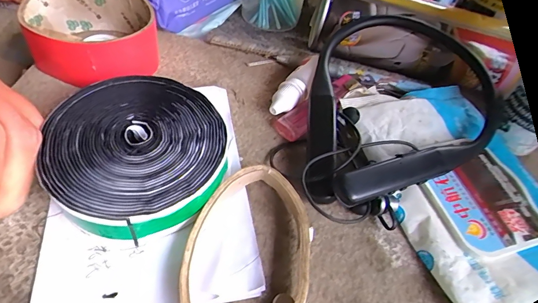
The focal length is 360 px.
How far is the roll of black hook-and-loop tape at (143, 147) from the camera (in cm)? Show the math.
Edges: (36, 159), (226, 159)
True size ≈ 10.6 cm
Apparent size = 226 - 36 = 190 px
Depth = focal length * true size / apparent size = 360 * 10.6 / 190 = 20.1 cm
